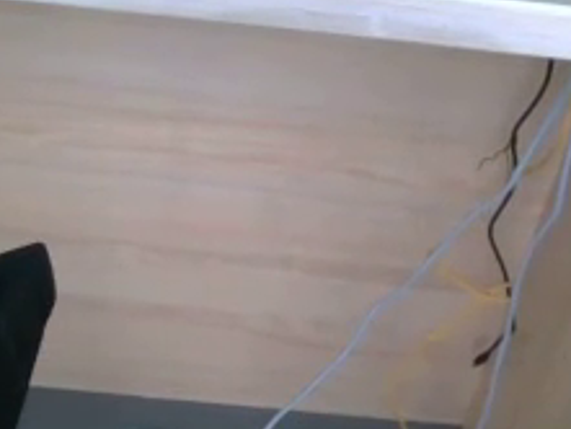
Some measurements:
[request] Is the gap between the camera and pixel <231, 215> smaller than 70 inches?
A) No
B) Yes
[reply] B)
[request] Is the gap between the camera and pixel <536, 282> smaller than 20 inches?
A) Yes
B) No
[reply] B)
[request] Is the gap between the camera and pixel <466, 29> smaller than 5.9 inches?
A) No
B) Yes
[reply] A)
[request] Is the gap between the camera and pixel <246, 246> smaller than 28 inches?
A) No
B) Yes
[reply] A)
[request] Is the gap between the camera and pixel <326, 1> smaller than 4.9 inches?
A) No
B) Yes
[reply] A)
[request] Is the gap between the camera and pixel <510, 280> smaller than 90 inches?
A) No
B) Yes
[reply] B)
